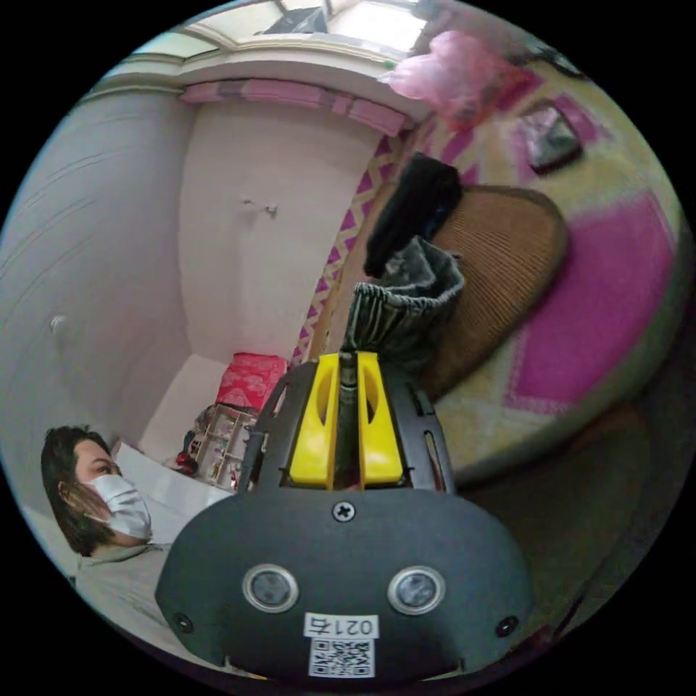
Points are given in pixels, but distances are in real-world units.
The Euclidean distance from point (x=264, y=373) to point (x=241, y=376) measures 0.45 m.
Point (x=415, y=227) lies at a distance from point (x=249, y=400) of about 3.52 m.
Out of point (x=264, y=373) and point (x=415, y=227), the one further from the camera is point (x=264, y=373).
Relative to the camera, point (x=249, y=400) sits at a depth of 3.20 m.
The distance between the camera and point (x=235, y=379) comes out to 3.30 m.
